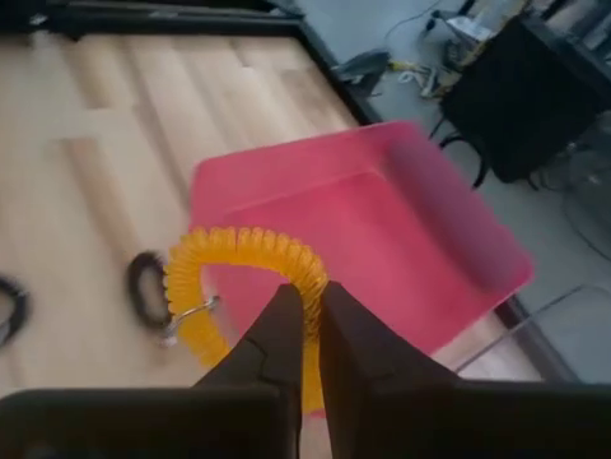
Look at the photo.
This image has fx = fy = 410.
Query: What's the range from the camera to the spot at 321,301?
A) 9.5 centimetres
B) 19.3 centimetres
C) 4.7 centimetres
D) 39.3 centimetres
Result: A
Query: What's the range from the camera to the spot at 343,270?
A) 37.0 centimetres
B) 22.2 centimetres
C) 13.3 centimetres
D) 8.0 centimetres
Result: A
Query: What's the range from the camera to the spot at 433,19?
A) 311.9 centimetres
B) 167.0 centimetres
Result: A
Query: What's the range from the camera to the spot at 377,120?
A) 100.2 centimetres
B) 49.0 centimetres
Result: B
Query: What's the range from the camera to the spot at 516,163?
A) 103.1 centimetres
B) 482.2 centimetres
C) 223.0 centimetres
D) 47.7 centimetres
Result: C
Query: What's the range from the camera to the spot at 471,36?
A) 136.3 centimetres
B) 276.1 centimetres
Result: B
